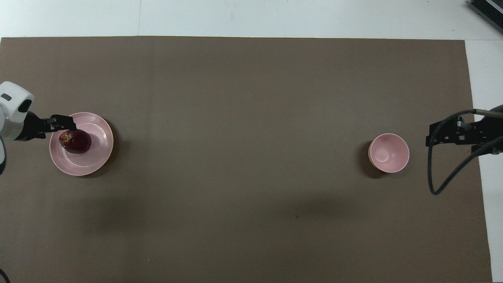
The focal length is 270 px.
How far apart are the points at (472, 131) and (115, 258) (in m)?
0.94
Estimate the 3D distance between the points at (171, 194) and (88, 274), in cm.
33.6
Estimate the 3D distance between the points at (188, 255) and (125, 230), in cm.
20.7
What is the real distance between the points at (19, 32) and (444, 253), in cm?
158.6
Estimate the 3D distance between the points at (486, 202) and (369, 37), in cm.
65.6
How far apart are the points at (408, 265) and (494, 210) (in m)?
0.34
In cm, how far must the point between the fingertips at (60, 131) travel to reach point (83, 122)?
9.6
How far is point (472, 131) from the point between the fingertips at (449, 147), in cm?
10.4
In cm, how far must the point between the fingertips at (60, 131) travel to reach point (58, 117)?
11.9
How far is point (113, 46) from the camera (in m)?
0.93
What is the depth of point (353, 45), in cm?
93.4
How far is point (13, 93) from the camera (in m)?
0.58
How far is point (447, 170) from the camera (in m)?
0.87
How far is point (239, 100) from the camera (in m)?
0.90
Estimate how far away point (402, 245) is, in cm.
84.3
